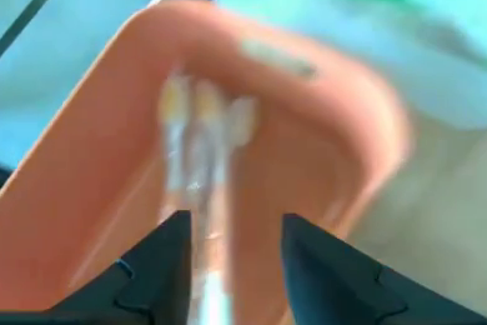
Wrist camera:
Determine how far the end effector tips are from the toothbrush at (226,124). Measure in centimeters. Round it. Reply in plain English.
From the end effector fingertips to the toothbrush at (226,124) it is 15 centimeters.
